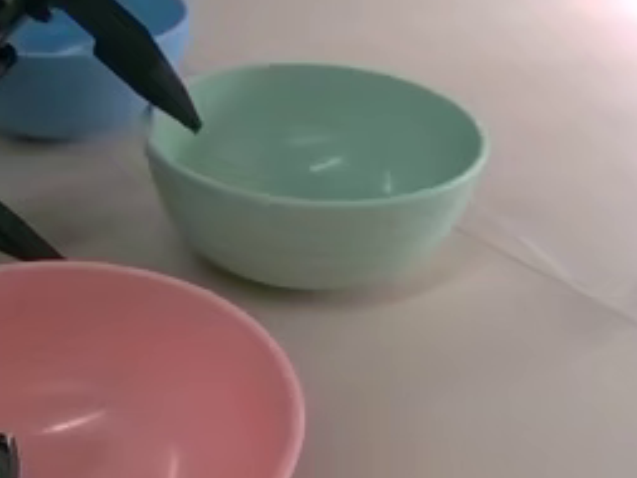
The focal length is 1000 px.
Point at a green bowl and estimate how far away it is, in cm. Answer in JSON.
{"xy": [323, 179], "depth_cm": 42.5}
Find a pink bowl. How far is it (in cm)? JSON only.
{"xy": [149, 406], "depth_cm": 29.5}
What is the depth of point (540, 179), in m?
0.467
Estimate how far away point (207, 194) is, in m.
0.352
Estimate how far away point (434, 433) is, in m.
0.315
